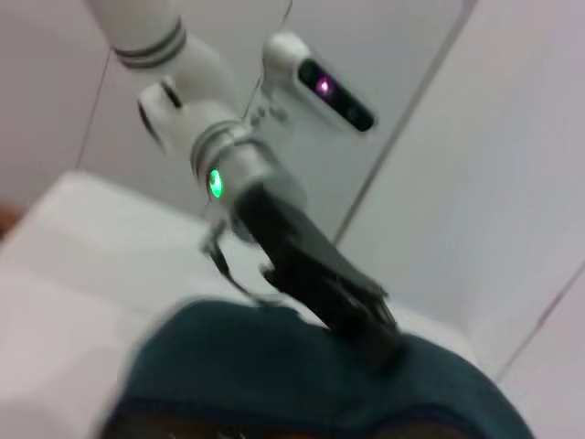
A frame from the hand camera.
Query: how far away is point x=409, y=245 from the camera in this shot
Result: ~99.9cm.
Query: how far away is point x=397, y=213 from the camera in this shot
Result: ~108.5cm.
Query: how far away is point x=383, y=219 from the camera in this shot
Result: ~113.8cm.
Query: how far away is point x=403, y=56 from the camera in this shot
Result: ~115.8cm.
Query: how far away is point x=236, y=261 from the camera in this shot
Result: ~73.8cm.
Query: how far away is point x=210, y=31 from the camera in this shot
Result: ~118.3cm.
